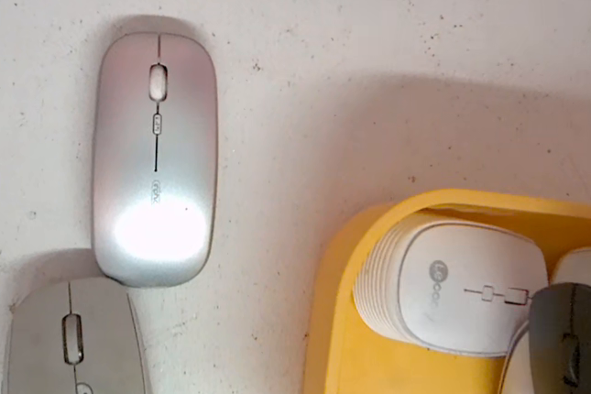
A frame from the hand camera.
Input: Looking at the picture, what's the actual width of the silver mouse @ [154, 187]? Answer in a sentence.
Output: The span of the silver mouse @ [154, 187] from edge to edge is 5.5 cm.
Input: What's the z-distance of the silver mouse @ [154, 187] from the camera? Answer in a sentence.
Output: The silver mouse @ [154, 187] is at a depth of 27.4 cm.
